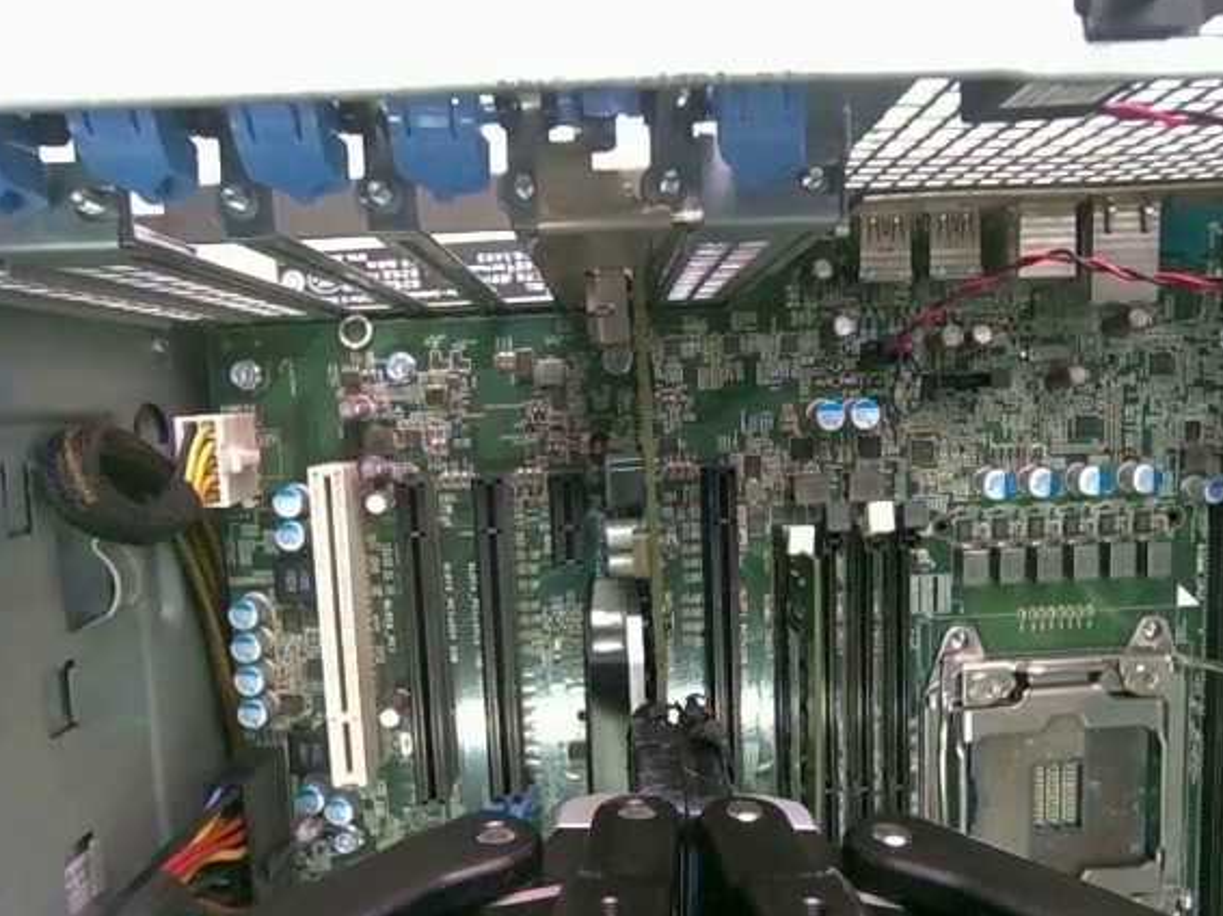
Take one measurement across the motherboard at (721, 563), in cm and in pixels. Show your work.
Actual span ≈ 27.6 cm
Endpoints: (228, 543), (1213, 584)
Span in pixels = √((1213 - 228)² + (584 - 543)²) = 986 px
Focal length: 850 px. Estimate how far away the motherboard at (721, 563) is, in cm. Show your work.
Depth = focal length · actual span / span in pixels = 850 · 27.6 / 986 = 23.8 cm
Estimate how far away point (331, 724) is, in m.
0.224
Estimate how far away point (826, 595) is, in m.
0.234
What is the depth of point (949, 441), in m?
0.234
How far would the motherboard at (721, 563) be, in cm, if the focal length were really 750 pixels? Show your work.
Depth = focal length · actual span / span in pixels = 750 · 27.6 / 986 = 21.0 cm
